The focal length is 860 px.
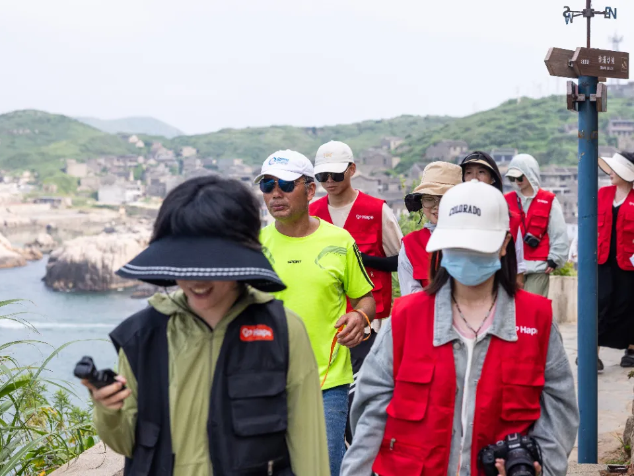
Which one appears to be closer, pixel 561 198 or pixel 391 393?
pixel 391 393

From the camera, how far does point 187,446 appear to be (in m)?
2.31

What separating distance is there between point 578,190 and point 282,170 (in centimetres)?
179

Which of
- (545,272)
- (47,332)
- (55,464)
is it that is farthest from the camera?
(47,332)

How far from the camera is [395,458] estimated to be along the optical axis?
276cm

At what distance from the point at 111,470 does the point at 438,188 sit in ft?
8.04

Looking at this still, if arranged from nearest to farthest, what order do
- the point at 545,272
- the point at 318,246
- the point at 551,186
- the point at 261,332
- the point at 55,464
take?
the point at 261,332 → the point at 318,246 → the point at 55,464 → the point at 545,272 → the point at 551,186

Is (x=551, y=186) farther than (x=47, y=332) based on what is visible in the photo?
No

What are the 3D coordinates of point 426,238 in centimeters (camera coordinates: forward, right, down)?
(483, 61, 1)

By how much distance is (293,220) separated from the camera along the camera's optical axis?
428 centimetres

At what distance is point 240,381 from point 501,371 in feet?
2.76

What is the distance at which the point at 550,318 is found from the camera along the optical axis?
2.71 meters

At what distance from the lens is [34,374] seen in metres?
4.43

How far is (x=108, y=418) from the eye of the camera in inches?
86.7

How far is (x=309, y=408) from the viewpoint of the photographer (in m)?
2.38

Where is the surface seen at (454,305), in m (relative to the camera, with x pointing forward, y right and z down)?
(2.75, 0.44, 0.22)

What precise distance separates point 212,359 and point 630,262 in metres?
6.33

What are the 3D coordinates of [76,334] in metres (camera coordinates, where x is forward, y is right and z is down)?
(68.25, -18.85, 7.60)

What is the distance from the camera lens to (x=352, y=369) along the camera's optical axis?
4.73 m

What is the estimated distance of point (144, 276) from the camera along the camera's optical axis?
7.13 feet

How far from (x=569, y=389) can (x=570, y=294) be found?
9.22m

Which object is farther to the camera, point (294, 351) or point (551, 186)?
point (551, 186)

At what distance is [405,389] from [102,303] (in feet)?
245
